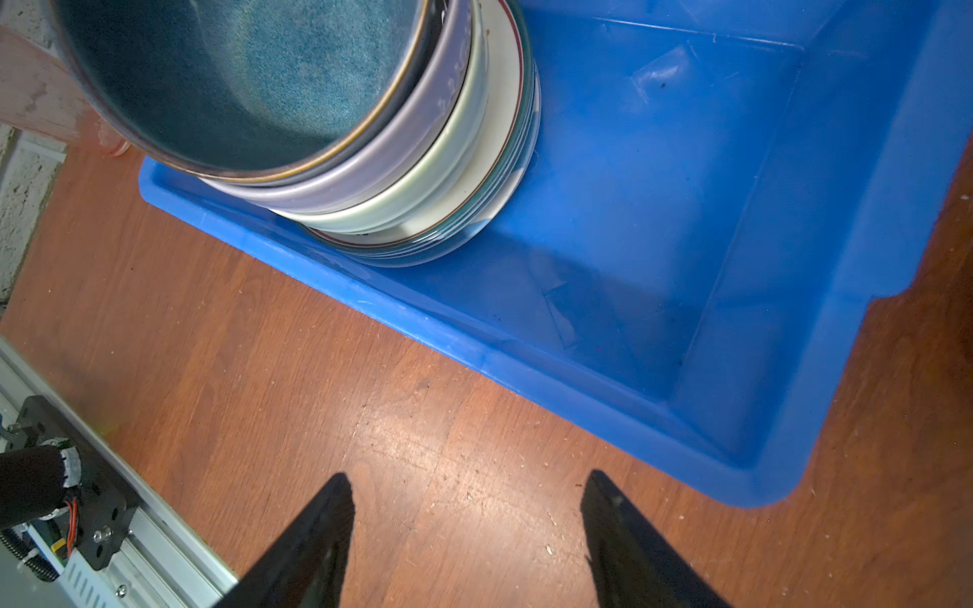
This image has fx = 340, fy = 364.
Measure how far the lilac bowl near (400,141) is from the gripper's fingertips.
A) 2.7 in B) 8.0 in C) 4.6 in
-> C
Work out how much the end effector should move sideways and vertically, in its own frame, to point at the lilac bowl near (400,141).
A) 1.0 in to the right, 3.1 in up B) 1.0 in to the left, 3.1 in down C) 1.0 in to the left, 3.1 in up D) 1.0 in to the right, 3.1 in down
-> C
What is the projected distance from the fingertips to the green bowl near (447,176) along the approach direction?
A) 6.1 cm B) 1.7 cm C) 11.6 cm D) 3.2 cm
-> C
